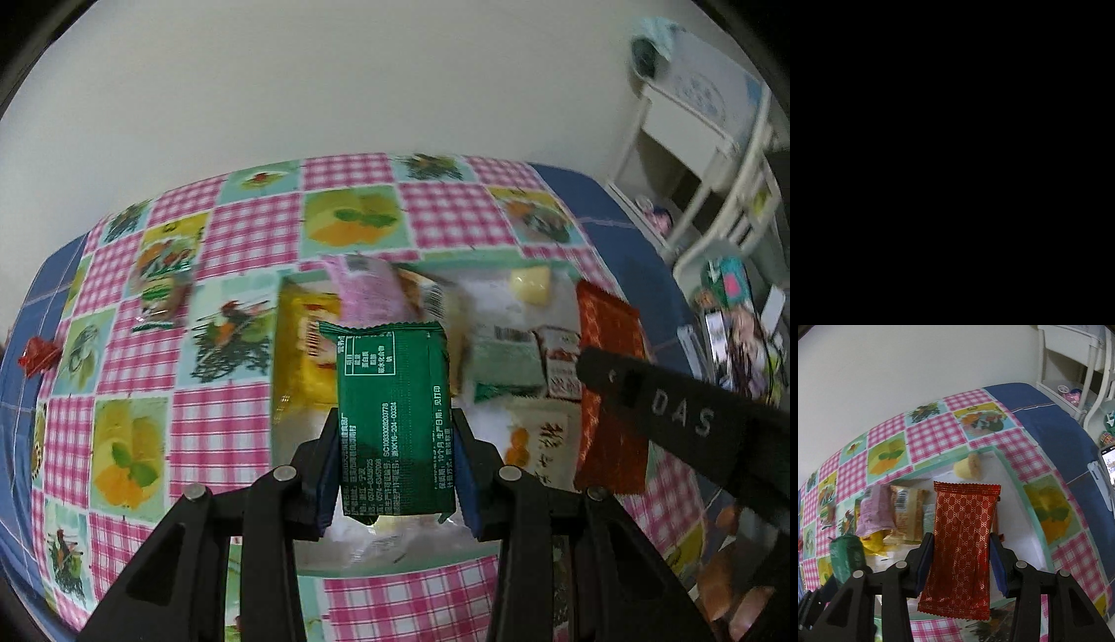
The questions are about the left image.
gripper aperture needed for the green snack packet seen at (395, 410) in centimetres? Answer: approximately 3.8 centimeters
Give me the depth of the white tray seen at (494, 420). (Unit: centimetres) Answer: approximately 20.6 centimeters
